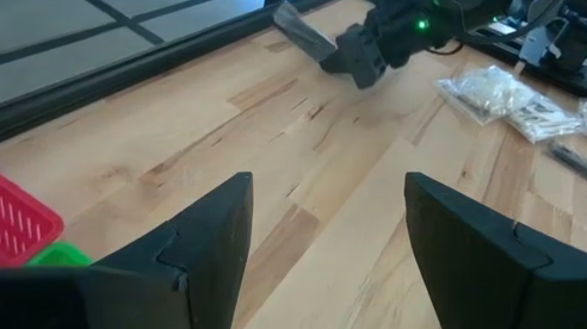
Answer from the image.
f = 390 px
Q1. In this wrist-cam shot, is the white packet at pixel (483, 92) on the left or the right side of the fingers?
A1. right

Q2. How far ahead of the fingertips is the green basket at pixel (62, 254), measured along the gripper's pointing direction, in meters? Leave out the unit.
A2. 0.05

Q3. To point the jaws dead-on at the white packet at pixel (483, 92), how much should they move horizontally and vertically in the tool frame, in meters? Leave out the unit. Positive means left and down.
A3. [-0.21, +0.07]

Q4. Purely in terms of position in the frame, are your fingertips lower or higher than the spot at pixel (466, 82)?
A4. lower

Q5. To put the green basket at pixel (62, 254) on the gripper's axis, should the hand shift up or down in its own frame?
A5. down

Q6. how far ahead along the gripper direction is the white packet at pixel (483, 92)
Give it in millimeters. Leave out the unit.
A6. 359

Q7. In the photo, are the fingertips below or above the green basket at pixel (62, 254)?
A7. above

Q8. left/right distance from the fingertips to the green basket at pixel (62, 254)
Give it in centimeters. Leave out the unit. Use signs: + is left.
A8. +12

